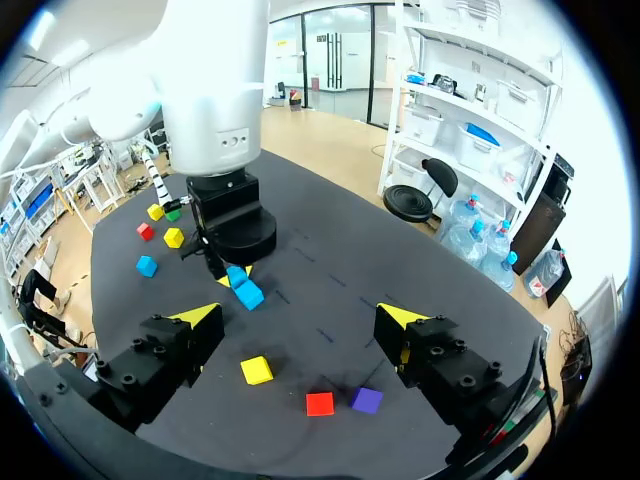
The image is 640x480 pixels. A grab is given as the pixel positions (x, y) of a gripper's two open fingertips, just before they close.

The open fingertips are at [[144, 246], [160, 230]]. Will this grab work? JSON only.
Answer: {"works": false, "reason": "misses"}

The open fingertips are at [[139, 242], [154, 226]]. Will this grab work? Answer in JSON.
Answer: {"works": true}

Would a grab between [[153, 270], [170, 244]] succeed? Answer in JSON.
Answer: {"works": false, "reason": "finger_hits_object"}

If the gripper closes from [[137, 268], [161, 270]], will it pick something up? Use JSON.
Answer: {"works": true}

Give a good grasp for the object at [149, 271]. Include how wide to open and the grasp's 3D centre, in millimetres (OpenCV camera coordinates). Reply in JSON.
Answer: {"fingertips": [[135, 272], [161, 271]], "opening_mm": 81, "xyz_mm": [-323, 80, 338]}

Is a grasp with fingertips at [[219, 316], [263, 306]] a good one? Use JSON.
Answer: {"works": false, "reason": "slips"}

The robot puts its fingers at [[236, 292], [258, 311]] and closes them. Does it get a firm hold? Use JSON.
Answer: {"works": true}

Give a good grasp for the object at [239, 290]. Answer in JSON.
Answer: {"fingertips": [[237, 308], [264, 288]]}

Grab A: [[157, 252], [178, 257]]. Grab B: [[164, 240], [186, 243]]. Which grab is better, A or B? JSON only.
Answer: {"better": "B", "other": "misses"}

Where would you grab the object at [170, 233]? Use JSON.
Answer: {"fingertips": [[165, 246], [186, 235]]}

